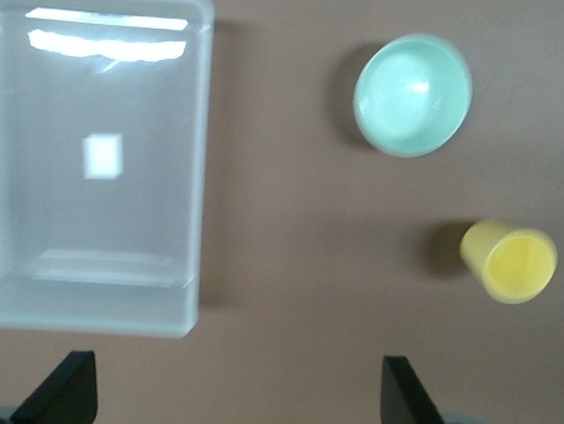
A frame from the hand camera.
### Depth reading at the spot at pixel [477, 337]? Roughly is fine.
Roughly 63cm.

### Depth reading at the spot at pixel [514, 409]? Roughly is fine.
Roughly 66cm.

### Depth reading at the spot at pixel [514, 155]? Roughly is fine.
Roughly 57cm.

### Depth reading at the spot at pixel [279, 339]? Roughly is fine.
Roughly 61cm.

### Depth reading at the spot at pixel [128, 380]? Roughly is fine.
Roughly 61cm.

